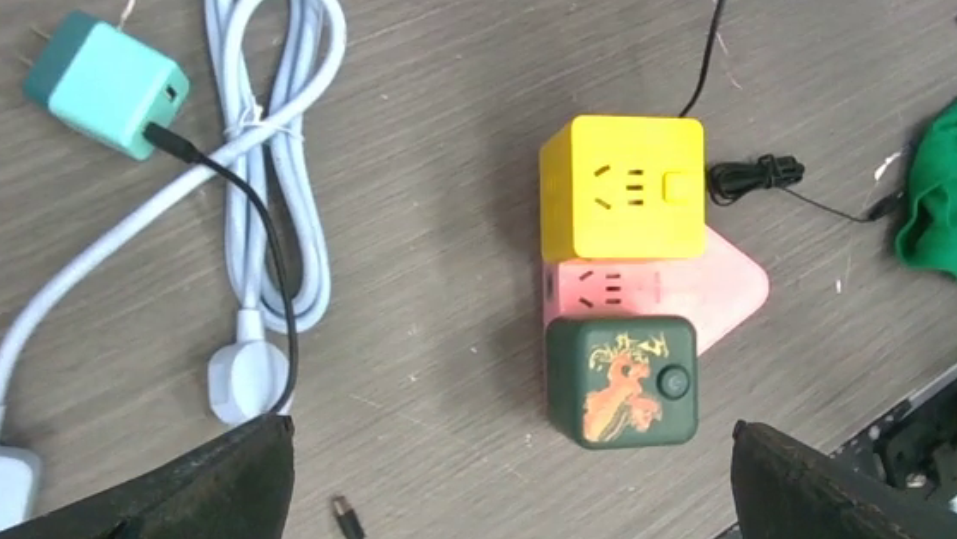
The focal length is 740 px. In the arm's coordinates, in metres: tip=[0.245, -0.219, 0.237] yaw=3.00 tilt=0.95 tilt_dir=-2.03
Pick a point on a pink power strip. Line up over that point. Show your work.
Pink power strip: pixel (707, 289)
Going straight down, the gripper lands at: (331, 381)
Error right in the picture ≈ 0.183 m
Error up in the picture ≈ 0.046 m
Picture right, in the arm's axes = (cos(yaw), sin(yaw)) = (cos(3.00), sin(3.00)) = (-0.990, 0.141)
Picture up, in the arm's axes = (-sin(yaw), cos(yaw)) = (-0.141, -0.990)
Move = error right × picture right + error up × picture up = 0.183 × (-0.990, 0.141) + 0.046 × (-0.141, -0.990) = (-0.188, -0.020) m
Target = tip + move = (0.245, -0.219) + (-0.188, -0.020) = (0.057, -0.239) m
Length of the move = √((-0.188)² + (-0.020)²) = 0.189 m
Lined up before moving (within 0.02 m)? 0.189 ≥ 0.02, so no
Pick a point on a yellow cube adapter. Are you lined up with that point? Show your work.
Yellow cube adapter: pixel (621, 163)
Going straight down, the gripper lands at: (331, 381)
Error right in the picture ≈ 0.103 m
Error up in the picture ≈ 0.092 m
Picture right, in the arm's axes = (cos(yaw), sin(yaw)) = (cos(3.00), sin(3.00)) = (-0.990, 0.141)
Picture up, in the arm's axes = (-sin(yaw), cos(yaw)) = (-0.141, -0.990)
Move = error right × picture right + error up × picture up = 0.103 × (-0.990, 0.141) + 0.092 × (-0.141, -0.990) = (-0.115, -0.077) m
Target = tip + move = (0.245, -0.219) + (-0.115, -0.077) = (0.130, -0.296) m
Length of the move = √((-0.115)² + (-0.077)²) = 0.138 m
Lined up (within 0.02 m)? 0.138 ≥ 0.02, so no
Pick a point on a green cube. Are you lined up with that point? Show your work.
Green cube: pixel (621, 357)
Going straight down, the gripper lands at: (331, 381)
Error right in the picture ≈ 0.106 m
Error up in the picture ≈ 0.011 m
Picture right, in the arm's axes = (cos(yaw), sin(yaw)) = (cos(3.00), sin(3.00)) = (-0.990, 0.141)
Picture up, in the arm's axes = (-sin(yaw), cos(yaw)) = (-0.141, -0.990)
Move = error right × picture right + error up × picture up = 0.106 × (-0.990, 0.141) + 0.011 × (-0.141, -0.990) = (-0.106, 0.004) m
Target = tip + move = (0.245, -0.219) + (-0.106, 0.004) = (0.139, -0.215) m
Length of the move = √((-0.106)² + 0.004²) = 0.106 m
Lined up (within 0.02 m)? 0.106 ≥ 0.02, so no
